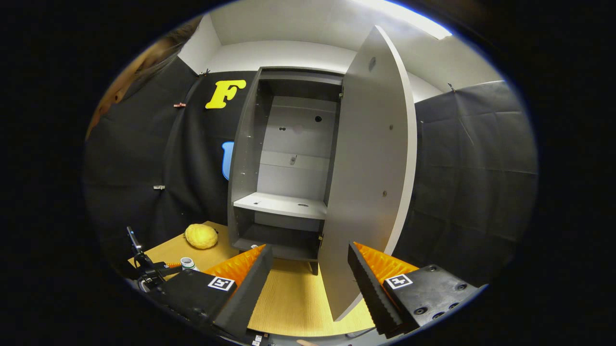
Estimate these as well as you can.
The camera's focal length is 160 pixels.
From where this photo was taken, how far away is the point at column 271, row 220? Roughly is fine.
Around 76 centimeters.
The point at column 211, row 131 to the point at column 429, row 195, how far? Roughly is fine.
Roughly 151 centimeters.
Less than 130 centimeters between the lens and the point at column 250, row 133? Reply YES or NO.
YES.
